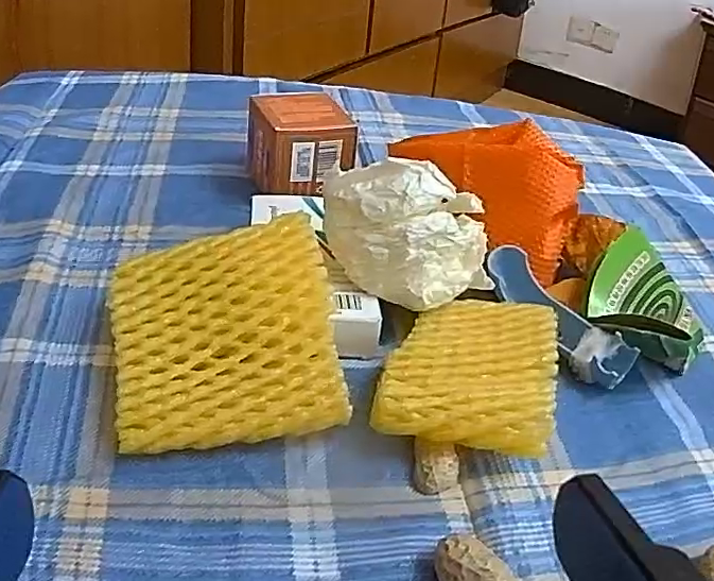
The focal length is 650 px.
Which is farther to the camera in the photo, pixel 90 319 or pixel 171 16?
pixel 171 16

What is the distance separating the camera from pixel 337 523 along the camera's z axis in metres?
0.185

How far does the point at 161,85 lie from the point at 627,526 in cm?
45.1

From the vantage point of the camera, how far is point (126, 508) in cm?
17.7

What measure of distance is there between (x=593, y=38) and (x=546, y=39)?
17.6 cm

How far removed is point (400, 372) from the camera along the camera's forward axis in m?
0.217

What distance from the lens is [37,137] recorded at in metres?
0.364

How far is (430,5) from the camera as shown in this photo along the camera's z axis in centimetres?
143.7

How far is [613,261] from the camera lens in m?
0.270

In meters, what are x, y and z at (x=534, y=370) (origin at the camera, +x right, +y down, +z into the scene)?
(0.062, 0.027, 0.221)

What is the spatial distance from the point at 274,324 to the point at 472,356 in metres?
0.070

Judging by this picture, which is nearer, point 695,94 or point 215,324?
point 215,324

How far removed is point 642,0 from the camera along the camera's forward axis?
75.96 inches

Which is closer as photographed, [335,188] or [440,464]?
[440,464]

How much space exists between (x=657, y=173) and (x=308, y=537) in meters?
0.387

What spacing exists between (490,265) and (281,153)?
0.116 meters

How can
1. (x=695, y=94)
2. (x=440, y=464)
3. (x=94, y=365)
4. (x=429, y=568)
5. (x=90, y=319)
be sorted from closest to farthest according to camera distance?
(x=429, y=568) → (x=440, y=464) → (x=94, y=365) → (x=90, y=319) → (x=695, y=94)

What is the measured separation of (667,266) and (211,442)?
0.266 m

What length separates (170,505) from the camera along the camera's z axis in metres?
0.181

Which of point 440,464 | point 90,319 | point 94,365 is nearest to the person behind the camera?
point 440,464

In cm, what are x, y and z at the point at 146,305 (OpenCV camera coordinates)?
(-7.3, 0.5, 22.0)

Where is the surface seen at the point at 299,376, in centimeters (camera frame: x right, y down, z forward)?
(-1.8, 2.8, 20.8)

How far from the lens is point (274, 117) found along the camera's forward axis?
31.3 centimetres
